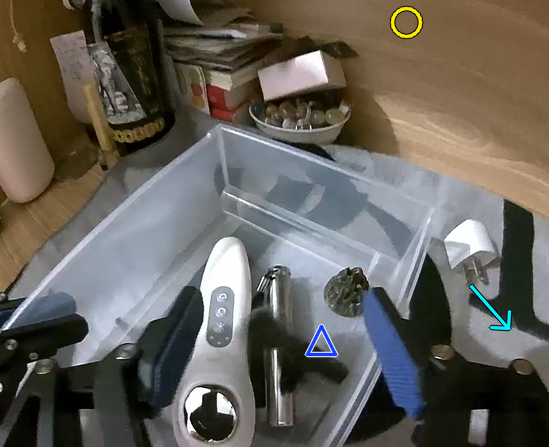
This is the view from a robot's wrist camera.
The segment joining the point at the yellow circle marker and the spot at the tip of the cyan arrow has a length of 29.9 cm.
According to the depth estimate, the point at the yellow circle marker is 22.9 cm from the camera.
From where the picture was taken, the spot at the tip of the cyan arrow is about 16.9 cm away.
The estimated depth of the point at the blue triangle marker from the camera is 17.8 cm.
